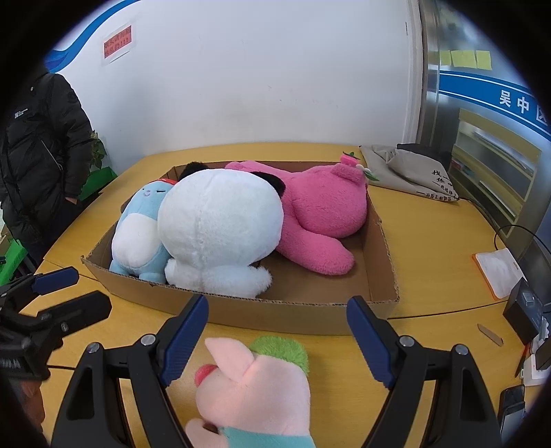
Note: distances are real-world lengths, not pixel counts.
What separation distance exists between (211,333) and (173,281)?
0.08 metres

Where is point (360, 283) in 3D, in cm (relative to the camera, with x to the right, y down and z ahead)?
(12.4, 6.5, 28.9)

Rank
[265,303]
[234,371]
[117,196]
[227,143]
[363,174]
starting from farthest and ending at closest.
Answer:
[227,143]
[117,196]
[363,174]
[265,303]
[234,371]

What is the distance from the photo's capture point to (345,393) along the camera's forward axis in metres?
0.18

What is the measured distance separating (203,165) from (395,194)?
0.47m

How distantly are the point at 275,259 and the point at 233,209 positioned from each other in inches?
5.60

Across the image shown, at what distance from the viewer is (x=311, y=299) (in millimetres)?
277

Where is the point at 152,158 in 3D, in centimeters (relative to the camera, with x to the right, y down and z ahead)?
(-62.5, -40.4, 88.8)

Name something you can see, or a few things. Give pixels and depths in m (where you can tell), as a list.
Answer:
- pig [253, 383]: 0.128 m
- dark jacket [38, 145]
- grey bag [410, 169]: 0.516 m
- pink plush [324, 207]: 0.296 m

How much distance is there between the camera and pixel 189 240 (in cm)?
20.7

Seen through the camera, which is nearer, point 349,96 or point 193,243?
point 193,243

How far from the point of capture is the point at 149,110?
77.9 cm

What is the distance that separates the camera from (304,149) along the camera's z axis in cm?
77.4

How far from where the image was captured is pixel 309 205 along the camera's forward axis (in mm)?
304

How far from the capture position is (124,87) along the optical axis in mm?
675

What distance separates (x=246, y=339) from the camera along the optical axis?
24.3 centimetres

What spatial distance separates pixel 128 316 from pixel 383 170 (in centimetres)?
68.7

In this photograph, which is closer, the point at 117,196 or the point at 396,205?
the point at 396,205
